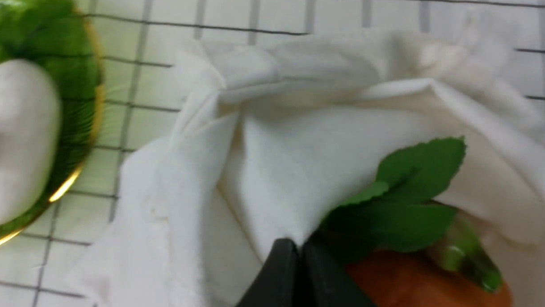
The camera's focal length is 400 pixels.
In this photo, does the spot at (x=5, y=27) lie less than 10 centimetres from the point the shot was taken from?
nope
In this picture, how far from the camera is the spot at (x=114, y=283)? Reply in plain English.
Looks like 29.0 centimetres.
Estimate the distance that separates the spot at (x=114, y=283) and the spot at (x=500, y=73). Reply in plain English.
Close to 33.0 centimetres.
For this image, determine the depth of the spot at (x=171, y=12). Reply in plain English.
The camera is 33.7 centimetres from the spot at (x=171, y=12).
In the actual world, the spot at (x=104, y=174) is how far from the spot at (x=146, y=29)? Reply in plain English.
Around 12.2 centimetres.
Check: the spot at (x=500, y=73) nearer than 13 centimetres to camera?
nope
